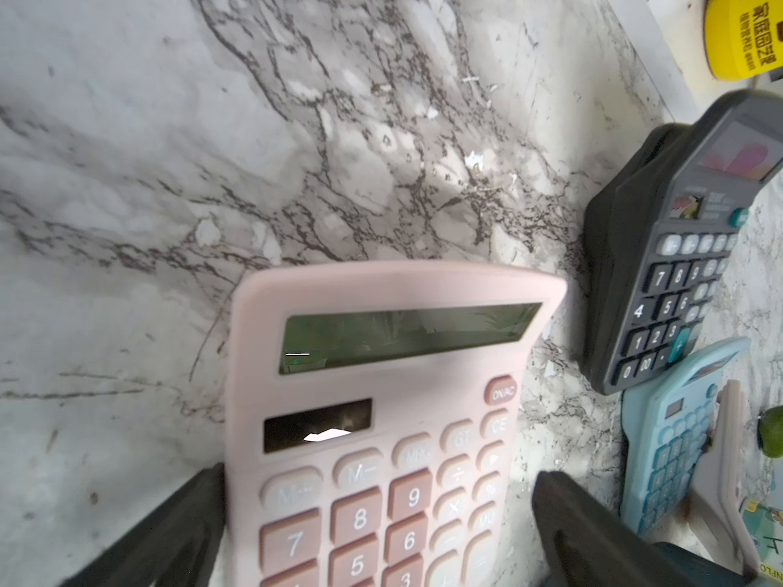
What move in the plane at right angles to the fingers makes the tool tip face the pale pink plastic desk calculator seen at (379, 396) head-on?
0.0 inches left / 0.8 inches up.
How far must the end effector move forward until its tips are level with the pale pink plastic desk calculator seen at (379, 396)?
Around 0.5 inches.
